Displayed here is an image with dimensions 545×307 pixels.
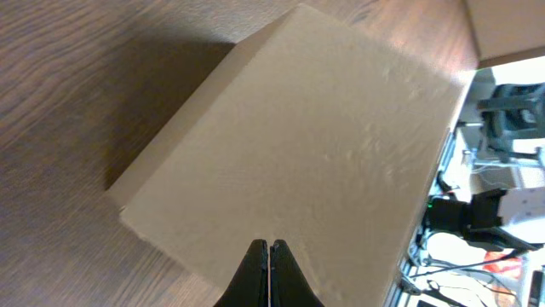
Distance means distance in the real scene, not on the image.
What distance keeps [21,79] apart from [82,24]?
5.9 centimetres

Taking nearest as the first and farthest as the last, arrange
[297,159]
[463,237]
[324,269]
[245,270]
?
[245,270] < [324,269] < [297,159] < [463,237]

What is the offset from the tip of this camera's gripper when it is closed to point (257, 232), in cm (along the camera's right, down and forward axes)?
(-0.7, 0.7, 5.0)

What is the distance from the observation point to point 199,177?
154mm

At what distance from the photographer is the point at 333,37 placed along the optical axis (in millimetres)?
198

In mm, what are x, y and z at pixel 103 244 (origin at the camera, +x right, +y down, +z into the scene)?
(-136, 72, 220)

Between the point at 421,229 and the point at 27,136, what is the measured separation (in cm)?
55.4

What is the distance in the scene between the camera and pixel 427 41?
56.2 centimetres

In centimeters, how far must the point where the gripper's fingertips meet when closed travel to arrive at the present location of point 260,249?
1.3

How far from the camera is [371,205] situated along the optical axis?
154 millimetres

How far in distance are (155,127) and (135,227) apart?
124mm

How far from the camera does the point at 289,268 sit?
71 mm

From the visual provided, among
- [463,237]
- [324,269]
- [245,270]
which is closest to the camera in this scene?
[245,270]

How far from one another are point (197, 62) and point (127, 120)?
0.279 ft

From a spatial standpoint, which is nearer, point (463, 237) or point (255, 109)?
point (255, 109)

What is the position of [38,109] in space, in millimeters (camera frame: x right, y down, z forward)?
(-167, -32, 195)

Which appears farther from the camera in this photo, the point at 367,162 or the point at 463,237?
the point at 463,237

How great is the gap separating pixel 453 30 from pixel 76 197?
2.577ft

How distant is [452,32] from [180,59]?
661mm

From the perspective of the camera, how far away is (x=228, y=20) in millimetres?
285

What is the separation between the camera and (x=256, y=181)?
156 millimetres

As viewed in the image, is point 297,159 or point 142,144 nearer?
point 297,159

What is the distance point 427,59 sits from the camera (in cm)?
56.1

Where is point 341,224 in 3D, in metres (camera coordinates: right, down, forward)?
(0.037, 0.038, 0.149)

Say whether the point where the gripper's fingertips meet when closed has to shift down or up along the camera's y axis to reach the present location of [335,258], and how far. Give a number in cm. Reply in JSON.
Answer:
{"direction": "down", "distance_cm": 2.0}

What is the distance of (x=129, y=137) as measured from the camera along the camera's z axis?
0.23 m

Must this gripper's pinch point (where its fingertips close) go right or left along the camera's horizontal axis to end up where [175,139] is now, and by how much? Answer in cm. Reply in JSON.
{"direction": "left", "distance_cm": 6.0}
